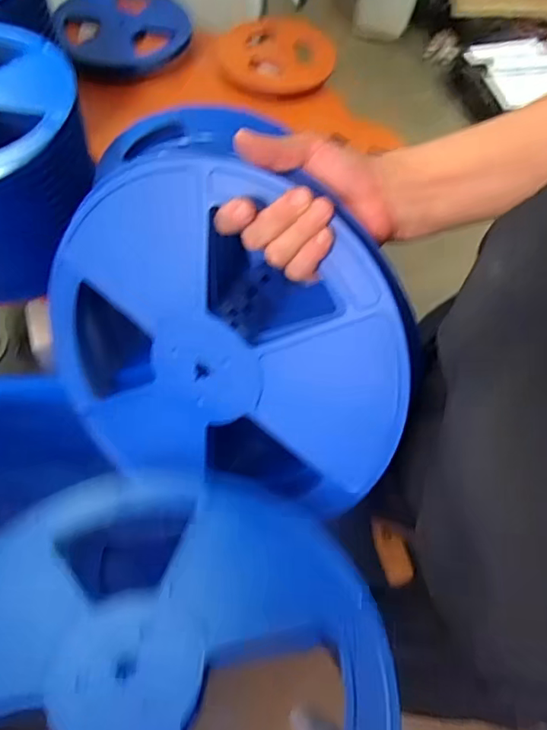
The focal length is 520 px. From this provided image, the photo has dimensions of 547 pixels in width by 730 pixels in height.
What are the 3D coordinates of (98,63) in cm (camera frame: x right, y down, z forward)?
(-40.3, -68.7, 116.7)

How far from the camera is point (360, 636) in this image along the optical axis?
1.129 ft

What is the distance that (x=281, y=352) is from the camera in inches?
15.79

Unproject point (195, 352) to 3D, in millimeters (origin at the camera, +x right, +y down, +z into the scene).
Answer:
(-67, -10, 432)

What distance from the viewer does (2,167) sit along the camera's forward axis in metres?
0.64

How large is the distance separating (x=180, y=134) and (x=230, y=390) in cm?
54.6

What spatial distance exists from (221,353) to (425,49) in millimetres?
2392

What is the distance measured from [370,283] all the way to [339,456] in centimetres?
14.4

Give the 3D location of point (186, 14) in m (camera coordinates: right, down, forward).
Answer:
(-0.212, -0.837, 1.249)

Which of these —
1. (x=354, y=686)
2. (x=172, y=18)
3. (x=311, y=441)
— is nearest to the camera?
(x=354, y=686)

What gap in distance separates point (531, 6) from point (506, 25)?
0.363 ft

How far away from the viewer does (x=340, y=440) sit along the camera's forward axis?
0.42 metres

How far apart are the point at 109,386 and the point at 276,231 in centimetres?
25.9

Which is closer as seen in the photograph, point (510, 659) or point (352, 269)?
point (510, 659)

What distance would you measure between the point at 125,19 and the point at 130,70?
162 millimetres

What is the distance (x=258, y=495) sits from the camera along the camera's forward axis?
17.61 inches

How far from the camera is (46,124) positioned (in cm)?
67.0

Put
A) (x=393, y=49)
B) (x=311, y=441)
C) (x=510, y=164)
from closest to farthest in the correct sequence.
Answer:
1. (x=510, y=164)
2. (x=311, y=441)
3. (x=393, y=49)

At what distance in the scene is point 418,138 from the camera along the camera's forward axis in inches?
95.27

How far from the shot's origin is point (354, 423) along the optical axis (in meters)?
0.41

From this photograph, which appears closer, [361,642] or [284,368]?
[361,642]

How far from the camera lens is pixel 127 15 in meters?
1.26
